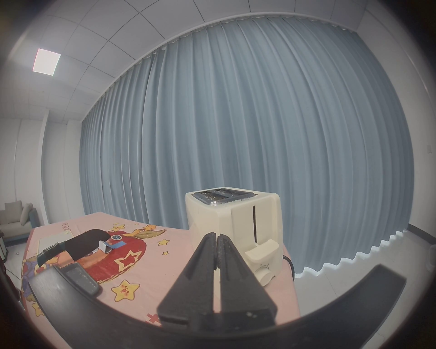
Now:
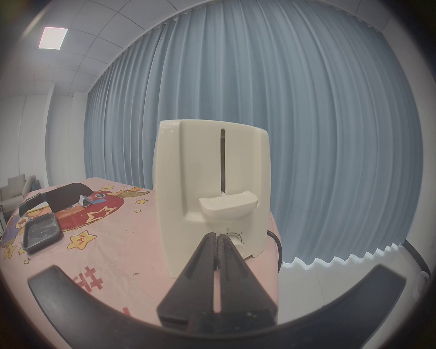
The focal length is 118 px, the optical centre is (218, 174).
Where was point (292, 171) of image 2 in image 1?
[289, 189]
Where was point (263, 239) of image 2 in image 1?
[280, 262]
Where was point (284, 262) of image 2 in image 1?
[295, 273]
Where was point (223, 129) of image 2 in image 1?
[253, 205]
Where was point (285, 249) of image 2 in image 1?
[294, 263]
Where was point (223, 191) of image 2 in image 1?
[256, 242]
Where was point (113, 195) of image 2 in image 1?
[131, 237]
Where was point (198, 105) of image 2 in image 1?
[195, 136]
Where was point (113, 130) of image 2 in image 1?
[111, 161]
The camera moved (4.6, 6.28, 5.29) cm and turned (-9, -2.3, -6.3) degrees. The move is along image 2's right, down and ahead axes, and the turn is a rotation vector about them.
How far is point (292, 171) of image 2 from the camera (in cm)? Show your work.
In image 1: (289, 189)
Lens distortion: too large to triangulate
Depth by eye ~ 70.3 cm
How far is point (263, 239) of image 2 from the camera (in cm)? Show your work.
In image 1: (280, 262)
Lens distortion: too large to triangulate
Depth by eye ~ 13.3 cm
